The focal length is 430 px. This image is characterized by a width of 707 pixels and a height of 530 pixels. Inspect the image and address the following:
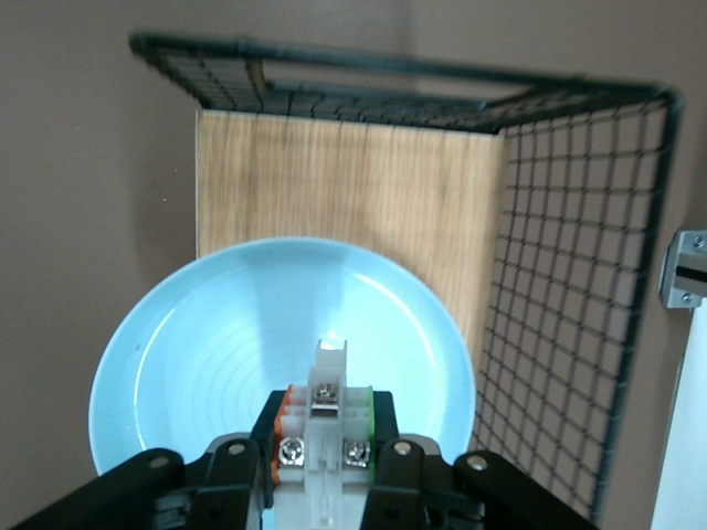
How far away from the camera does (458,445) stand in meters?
0.230

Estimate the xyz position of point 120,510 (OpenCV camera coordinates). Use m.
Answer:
(-0.052, 0.054, 0.094)

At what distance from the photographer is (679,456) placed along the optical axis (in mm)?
495

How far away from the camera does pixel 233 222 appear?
0.204m

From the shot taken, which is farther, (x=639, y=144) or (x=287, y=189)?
(x=639, y=144)

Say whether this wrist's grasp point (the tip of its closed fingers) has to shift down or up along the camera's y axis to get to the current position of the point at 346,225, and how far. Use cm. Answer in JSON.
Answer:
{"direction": "up", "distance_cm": 8.4}

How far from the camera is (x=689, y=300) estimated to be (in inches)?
17.11

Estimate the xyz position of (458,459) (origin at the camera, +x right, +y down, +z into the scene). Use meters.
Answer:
(0.027, 0.050, 0.113)

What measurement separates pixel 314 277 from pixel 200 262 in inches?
2.09

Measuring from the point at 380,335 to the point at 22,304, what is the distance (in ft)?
0.998

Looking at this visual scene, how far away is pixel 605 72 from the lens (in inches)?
15.06

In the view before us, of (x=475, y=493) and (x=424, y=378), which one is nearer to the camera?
(x=475, y=493)

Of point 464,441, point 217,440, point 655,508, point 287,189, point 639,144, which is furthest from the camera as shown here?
point 655,508

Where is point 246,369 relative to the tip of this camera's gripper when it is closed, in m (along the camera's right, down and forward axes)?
(-0.046, -0.011, 0.054)

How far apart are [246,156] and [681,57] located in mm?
424

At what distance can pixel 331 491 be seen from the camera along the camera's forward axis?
124mm

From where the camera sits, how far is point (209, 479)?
0.333 ft

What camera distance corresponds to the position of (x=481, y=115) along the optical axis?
0.187 meters

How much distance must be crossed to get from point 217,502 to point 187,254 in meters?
0.294

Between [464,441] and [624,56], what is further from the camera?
[624,56]

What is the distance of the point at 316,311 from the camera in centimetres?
21.5

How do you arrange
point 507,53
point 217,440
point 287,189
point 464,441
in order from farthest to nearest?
point 507,53 > point 464,441 > point 287,189 > point 217,440

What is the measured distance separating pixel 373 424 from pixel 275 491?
0.115 feet

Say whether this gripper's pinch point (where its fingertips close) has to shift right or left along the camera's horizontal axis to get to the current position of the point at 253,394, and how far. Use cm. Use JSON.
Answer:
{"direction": "left", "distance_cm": 4.3}

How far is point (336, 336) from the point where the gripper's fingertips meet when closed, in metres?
0.063

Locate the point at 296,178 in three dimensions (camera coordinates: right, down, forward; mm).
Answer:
(-29, -44, 205)

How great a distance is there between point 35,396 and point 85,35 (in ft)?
0.954
